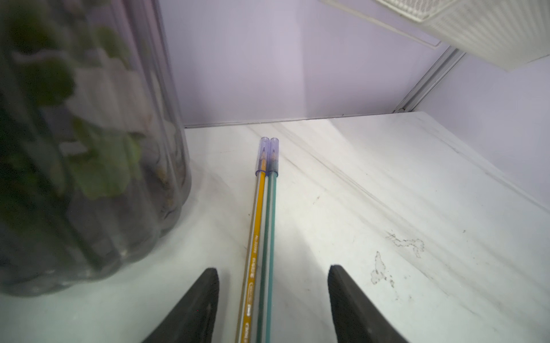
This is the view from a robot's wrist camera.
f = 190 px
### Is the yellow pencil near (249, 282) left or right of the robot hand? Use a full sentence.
The yellow pencil near (249, 282) is positioned to the gripper's left.

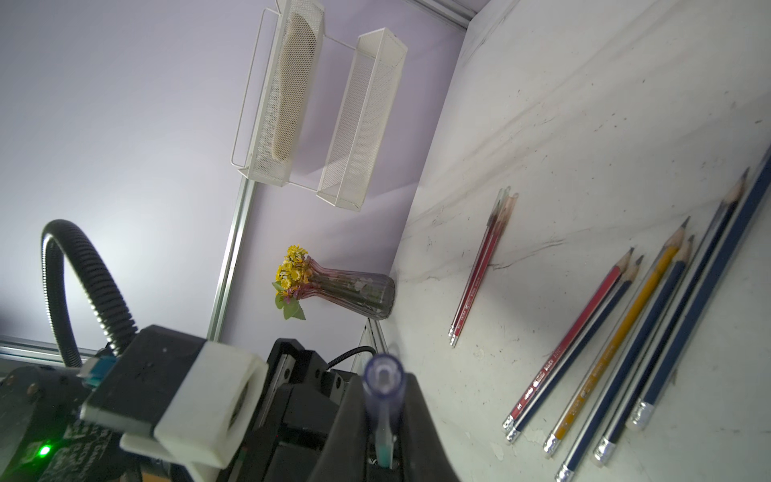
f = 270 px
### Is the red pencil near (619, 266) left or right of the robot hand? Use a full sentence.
The red pencil near (619, 266) is positioned to the gripper's right.

